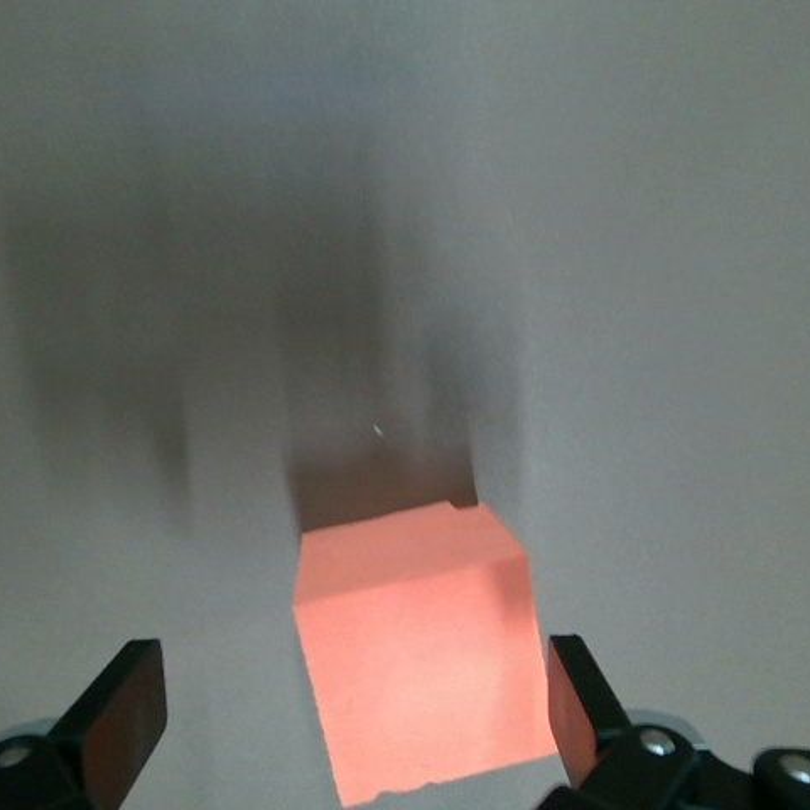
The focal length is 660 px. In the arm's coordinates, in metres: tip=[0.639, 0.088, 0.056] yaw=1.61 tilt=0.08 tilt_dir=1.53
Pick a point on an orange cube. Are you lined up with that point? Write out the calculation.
Orange cube: at (421, 650)
Going straight down, the gripper lands at: (356, 627)
Error right in the picture ≈ 0.018 m
Error up in the picture ≈ -0.008 m
Picture right, in the arm's axes = (cos(yaw), sin(yaw)) = (cos(1.61), sin(1.61)) = (-0.039, 0.999)
Picture up, in the arm's axes = (-sin(yaw), cos(yaw)) = (-0.999, -0.039)
Move = error right × picture right + error up × picture up = 0.018 × (-0.039, 0.999) + (-0.008) × (-0.999, -0.039) = (0.007, 0.018) m
Target = tip + move = (0.639, 0.088) + (0.007, 0.018) = (0.646, 0.106) m
Length of the move = √(0.007² + 0.018²) = 0.019 m
Lined up (within 0.02 m)? 0.019 < 0.02, so yes
